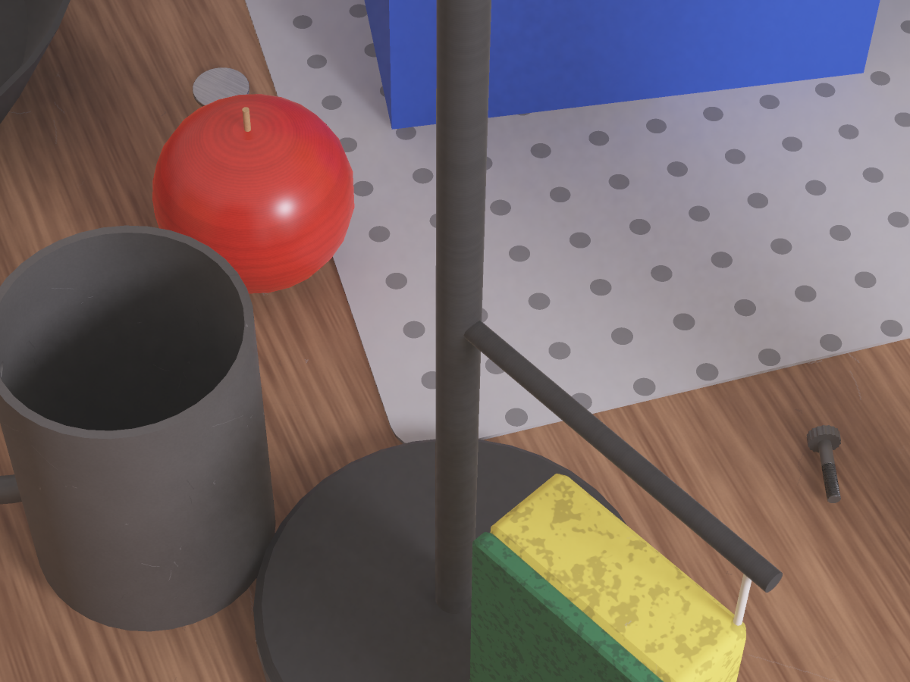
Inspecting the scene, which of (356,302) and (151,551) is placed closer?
(151,551)

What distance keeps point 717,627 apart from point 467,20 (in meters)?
0.180

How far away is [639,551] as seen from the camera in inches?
22.68

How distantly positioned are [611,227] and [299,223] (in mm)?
135

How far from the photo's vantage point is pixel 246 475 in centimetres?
68.1

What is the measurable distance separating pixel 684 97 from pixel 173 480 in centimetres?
32.1

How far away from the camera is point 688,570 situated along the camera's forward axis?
2.403ft

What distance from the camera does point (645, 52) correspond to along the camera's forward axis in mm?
849

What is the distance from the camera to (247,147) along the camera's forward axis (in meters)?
0.758

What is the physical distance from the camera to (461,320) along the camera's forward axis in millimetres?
580

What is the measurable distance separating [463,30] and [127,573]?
267 millimetres

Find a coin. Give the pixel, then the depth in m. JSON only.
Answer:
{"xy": [219, 85], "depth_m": 0.873}

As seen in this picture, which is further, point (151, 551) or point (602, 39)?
point (602, 39)

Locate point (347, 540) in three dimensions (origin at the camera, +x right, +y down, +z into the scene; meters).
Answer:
(-0.037, 0.069, 0.722)

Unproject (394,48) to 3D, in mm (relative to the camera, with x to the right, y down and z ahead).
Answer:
(-24, -114, 824)

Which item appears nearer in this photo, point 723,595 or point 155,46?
point 723,595

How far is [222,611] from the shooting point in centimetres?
72.1

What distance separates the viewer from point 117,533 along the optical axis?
26.28 inches
